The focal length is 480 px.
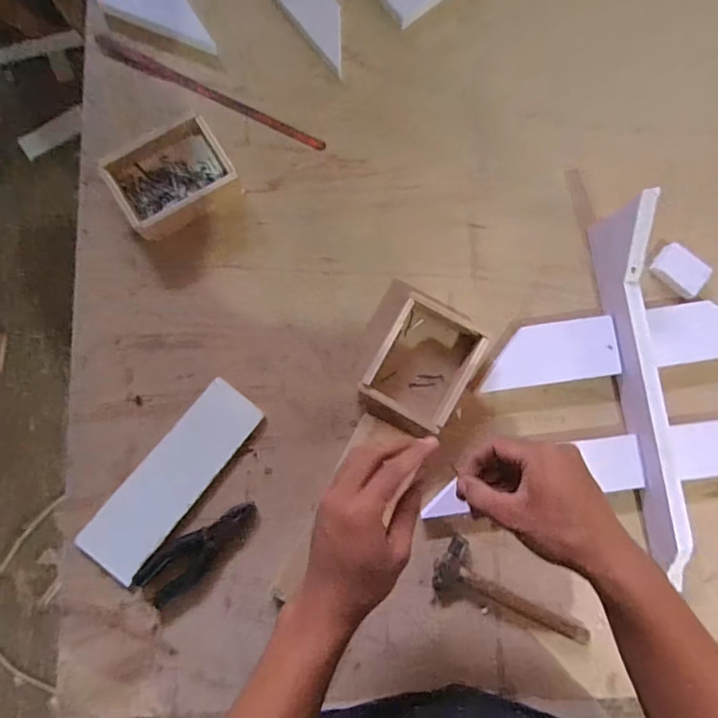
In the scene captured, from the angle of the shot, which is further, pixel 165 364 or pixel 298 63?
pixel 298 63

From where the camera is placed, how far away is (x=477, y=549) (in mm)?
559

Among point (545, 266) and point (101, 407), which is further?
point (545, 266)

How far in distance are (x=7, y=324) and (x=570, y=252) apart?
153.0 cm

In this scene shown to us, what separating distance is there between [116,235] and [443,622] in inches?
22.66

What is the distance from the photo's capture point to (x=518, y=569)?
22.09 inches

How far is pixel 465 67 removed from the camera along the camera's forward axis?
0.63 metres

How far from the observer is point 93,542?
525 mm

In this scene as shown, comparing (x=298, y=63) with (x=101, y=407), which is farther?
(x=298, y=63)

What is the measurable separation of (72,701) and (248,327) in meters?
0.46

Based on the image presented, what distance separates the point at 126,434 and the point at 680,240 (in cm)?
72.0

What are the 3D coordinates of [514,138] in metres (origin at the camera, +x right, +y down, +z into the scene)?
(0.201, -0.285, 0.623)

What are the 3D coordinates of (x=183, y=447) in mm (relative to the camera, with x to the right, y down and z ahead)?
(-197, 99, 539)

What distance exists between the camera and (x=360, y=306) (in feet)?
1.91

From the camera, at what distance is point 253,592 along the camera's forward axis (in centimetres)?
54.3

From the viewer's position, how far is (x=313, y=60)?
23.72 inches

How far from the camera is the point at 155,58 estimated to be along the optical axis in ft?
1.98

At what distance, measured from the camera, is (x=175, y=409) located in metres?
0.56

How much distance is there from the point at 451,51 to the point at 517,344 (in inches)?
15.61

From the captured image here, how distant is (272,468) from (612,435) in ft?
1.35

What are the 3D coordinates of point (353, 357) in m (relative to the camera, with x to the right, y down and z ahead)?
(-0.007, -0.002, 0.572)
